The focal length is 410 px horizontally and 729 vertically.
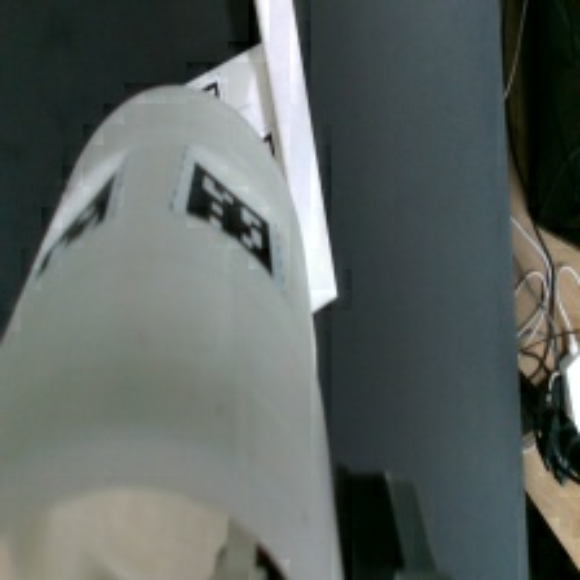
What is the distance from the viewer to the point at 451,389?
0.342 m

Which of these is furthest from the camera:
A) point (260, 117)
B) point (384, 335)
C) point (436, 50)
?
point (384, 335)

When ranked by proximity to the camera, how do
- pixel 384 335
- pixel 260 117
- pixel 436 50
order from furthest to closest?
1. pixel 384 335
2. pixel 436 50
3. pixel 260 117

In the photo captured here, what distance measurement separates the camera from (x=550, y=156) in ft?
3.242

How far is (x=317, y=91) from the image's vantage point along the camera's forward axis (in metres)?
0.289

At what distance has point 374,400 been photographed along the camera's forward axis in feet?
1.094

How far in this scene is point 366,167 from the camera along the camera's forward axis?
0.303 meters

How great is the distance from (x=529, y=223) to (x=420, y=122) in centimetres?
94.8

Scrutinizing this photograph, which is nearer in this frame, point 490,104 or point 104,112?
point 104,112

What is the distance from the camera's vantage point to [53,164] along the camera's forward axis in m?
0.274

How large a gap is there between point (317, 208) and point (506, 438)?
0.217 metres

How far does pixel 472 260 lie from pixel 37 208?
0.319 metres

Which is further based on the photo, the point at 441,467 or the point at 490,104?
the point at 441,467

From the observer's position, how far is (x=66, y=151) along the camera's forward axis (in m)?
0.273

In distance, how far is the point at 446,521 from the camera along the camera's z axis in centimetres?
36.3

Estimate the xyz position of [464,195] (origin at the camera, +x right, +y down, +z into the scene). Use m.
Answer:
(0.132, -0.039, 0.317)

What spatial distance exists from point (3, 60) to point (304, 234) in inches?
7.93

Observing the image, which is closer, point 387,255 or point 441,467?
point 387,255

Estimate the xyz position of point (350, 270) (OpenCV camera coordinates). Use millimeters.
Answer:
(44, -6, 314)

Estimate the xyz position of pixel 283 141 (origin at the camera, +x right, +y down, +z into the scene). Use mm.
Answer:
(-7, -52, 260)

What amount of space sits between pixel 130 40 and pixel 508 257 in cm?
29.7

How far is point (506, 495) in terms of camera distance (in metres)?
0.368

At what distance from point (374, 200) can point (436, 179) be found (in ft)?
0.161
